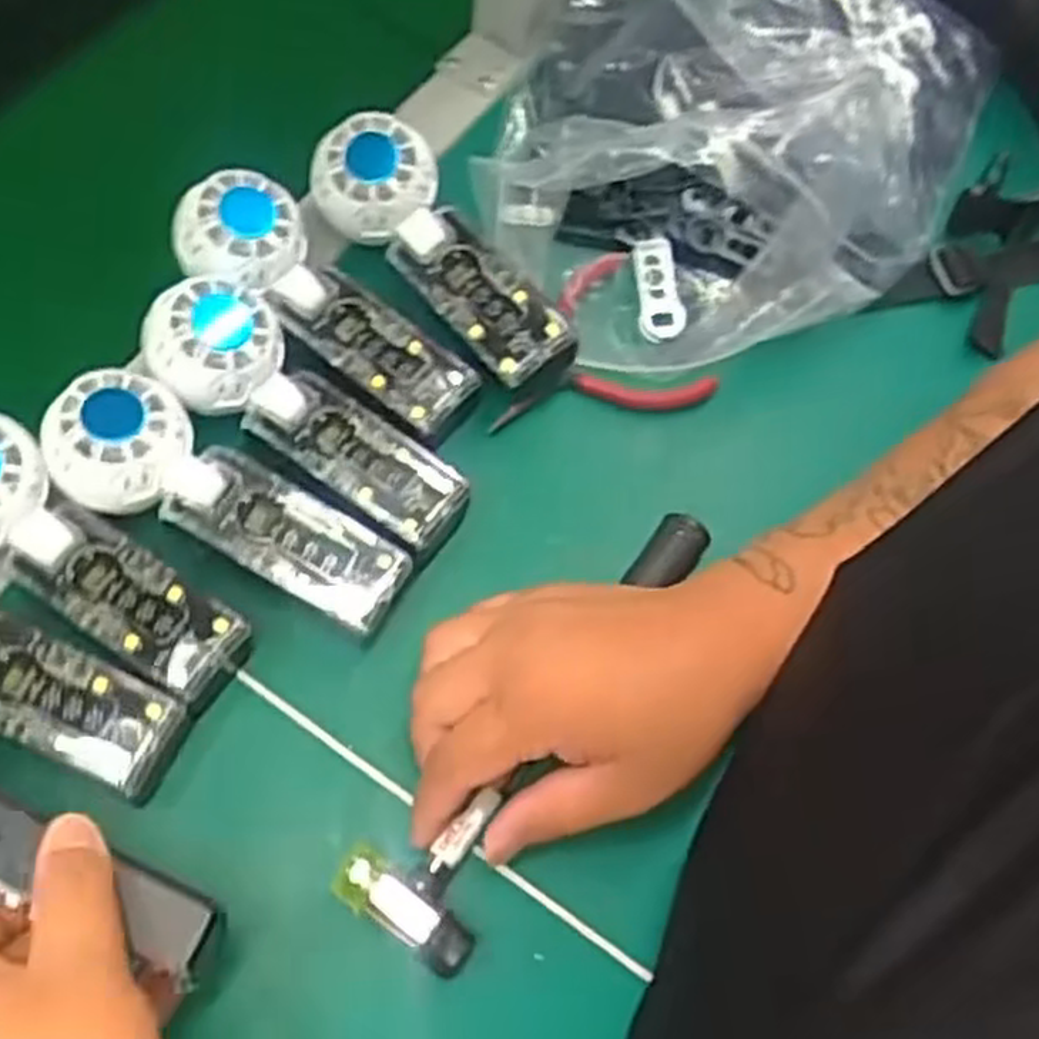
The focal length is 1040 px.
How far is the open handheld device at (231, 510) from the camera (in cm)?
46.5
